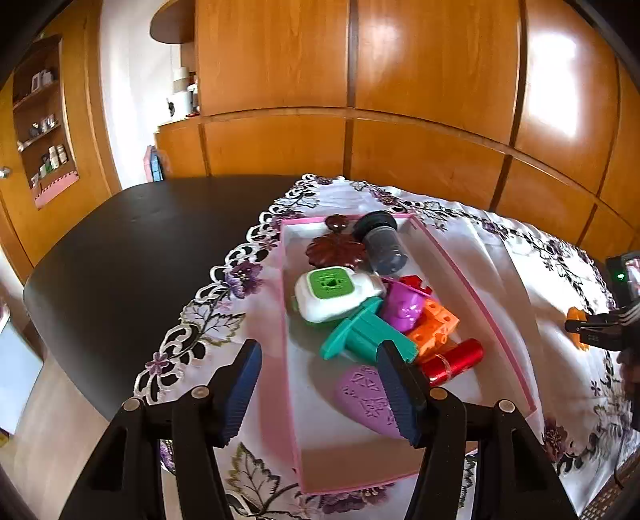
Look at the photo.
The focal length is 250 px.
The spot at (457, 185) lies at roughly 474 millimetres from the camera.
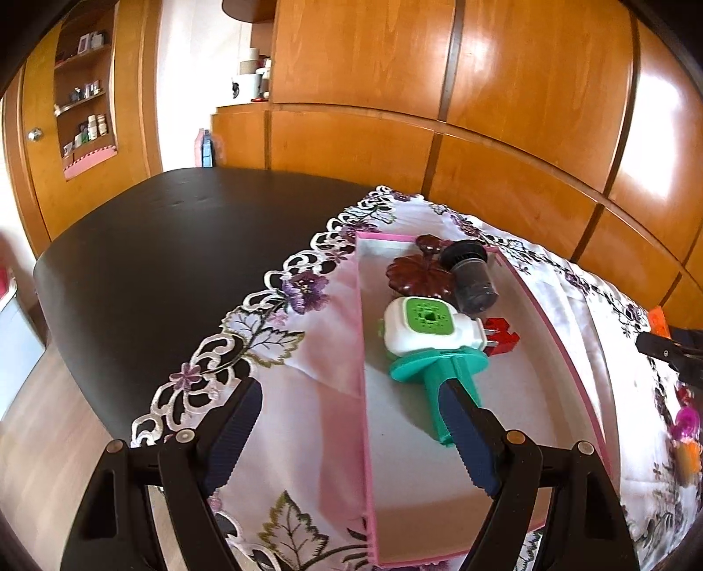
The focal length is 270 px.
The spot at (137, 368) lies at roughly 170 millimetres from the camera.
